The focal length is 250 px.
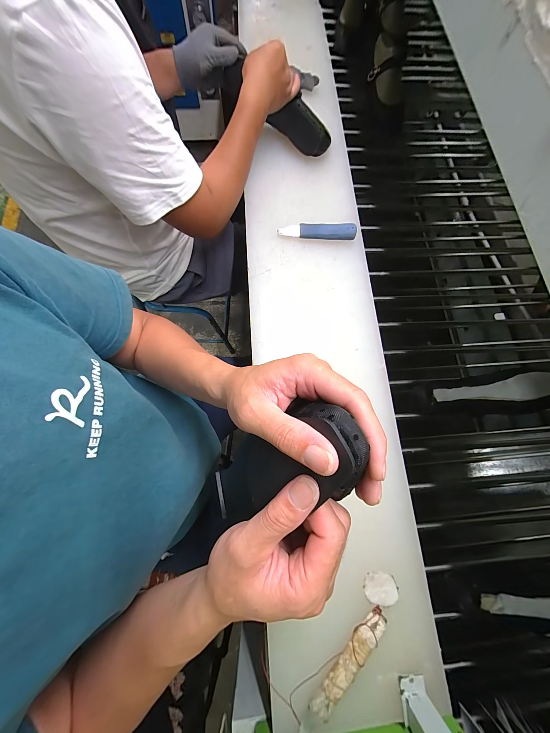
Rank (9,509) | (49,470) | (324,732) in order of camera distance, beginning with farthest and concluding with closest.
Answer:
(324,732) → (49,470) → (9,509)

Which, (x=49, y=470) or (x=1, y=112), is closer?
(x=49, y=470)

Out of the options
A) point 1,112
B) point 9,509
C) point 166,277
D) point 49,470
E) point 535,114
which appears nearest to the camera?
point 9,509

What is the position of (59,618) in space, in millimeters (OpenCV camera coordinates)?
(-148, 173, 174)

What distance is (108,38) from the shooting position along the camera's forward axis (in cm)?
25.6

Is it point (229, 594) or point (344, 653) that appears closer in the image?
point (229, 594)

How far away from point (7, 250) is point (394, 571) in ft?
1.886

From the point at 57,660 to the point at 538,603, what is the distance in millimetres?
593

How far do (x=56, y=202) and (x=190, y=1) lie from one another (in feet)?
4.393

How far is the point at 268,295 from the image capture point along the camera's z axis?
0.483m

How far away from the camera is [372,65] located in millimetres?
656

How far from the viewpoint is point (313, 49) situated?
669 mm

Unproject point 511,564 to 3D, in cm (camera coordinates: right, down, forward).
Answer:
(39.8, 33.4, 42.8)

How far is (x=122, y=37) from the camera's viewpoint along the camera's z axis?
272 mm

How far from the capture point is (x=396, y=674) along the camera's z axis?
1.118 ft

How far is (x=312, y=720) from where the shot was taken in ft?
1.041

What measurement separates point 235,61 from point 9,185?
481 mm

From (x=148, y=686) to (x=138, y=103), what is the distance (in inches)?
23.67

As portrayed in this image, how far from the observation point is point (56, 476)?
189mm

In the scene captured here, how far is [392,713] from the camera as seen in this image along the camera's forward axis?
0.329 metres

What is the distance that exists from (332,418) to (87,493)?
0.684ft

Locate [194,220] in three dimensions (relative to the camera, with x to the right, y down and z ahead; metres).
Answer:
(-0.142, -0.257, 0.448)

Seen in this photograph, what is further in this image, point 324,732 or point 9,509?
point 324,732
